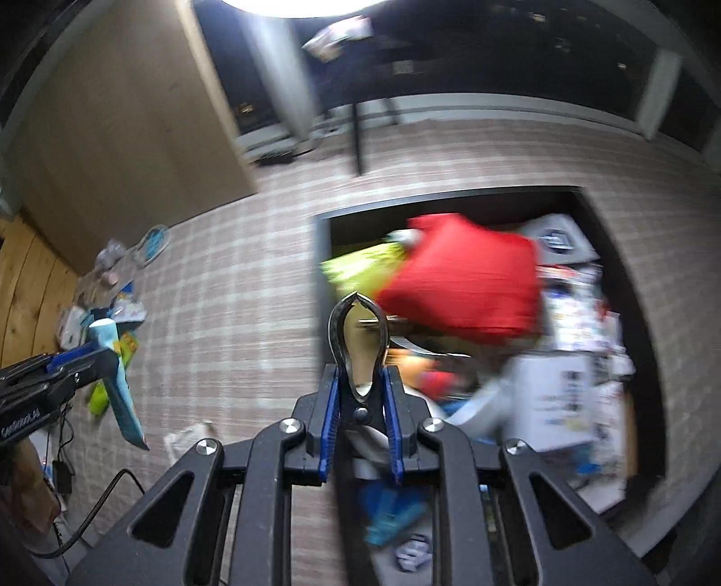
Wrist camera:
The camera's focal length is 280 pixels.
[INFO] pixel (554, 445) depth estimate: 126 mm
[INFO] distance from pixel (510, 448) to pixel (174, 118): 429 mm
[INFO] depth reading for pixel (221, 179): 327 mm
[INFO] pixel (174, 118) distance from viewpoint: 237 mm
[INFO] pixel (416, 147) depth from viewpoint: 344 mm
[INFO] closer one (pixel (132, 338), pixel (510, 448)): Pixel (510, 448)
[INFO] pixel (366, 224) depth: 264 mm
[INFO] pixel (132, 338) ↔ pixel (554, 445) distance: 474 mm
